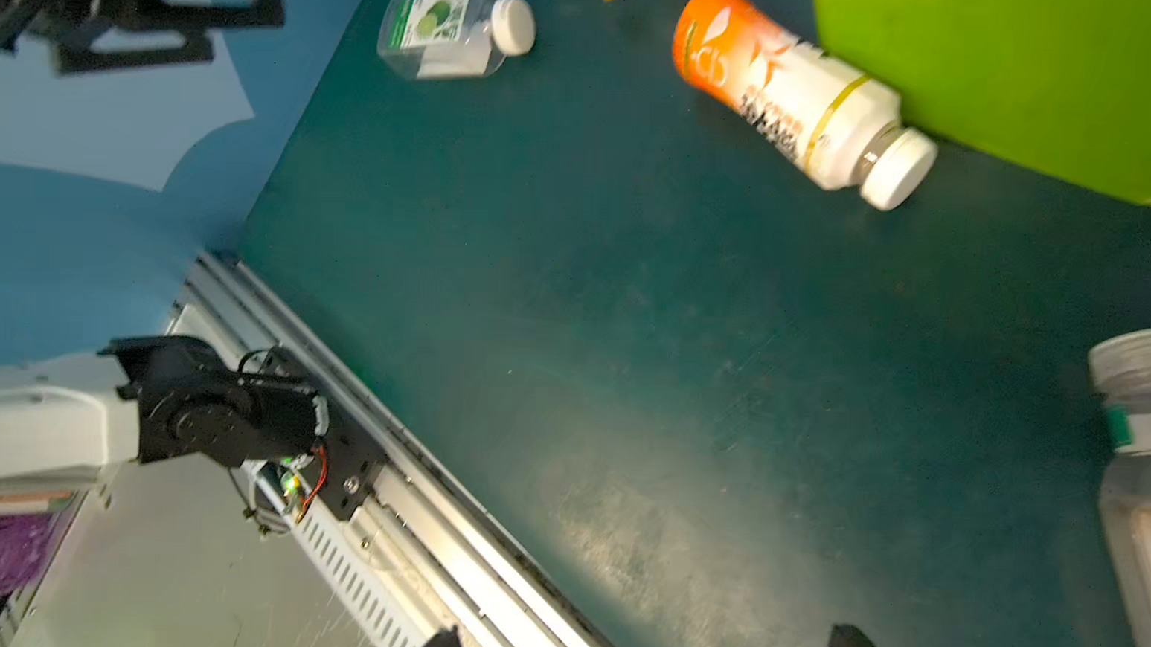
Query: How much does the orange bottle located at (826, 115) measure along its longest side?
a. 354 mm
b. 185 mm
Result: b
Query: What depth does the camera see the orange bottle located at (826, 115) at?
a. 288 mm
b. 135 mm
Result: a
